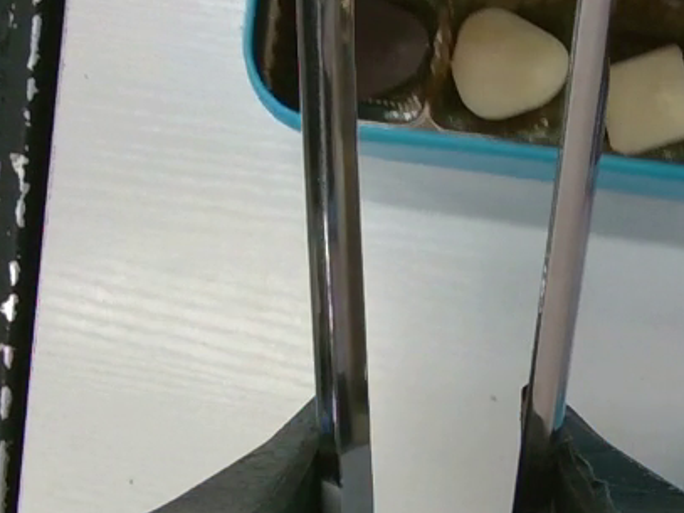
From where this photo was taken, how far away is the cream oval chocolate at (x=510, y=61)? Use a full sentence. The camera depth at the cream oval chocolate at (x=510, y=61) is 21.0 centimeters.
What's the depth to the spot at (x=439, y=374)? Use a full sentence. By my estimate, the spot at (x=439, y=374) is 24.3 centimeters from the camera.
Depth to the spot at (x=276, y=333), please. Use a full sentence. The spot at (x=276, y=333) appears at a camera distance of 25.2 centimeters.
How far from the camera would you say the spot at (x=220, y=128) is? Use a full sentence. The spot at (x=220, y=128) appears at a camera distance of 25.2 centimeters.
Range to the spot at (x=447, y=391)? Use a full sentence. The camera depth at the spot at (x=447, y=391) is 24.3 centimeters.
